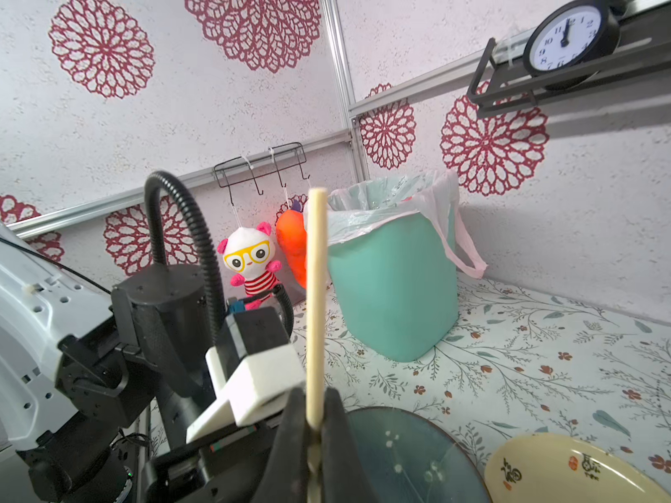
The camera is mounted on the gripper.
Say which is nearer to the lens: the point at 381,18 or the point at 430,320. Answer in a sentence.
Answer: Measured from the camera, the closer of the point at 381,18 and the point at 430,320 is the point at 430,320.
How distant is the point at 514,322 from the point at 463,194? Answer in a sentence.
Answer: Going straight from the point at 463,194 to the point at 514,322 covers 11.3 in.
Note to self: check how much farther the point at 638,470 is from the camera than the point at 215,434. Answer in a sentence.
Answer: The depth offset of the point at 638,470 relative to the point at 215,434 is 5.6 in.
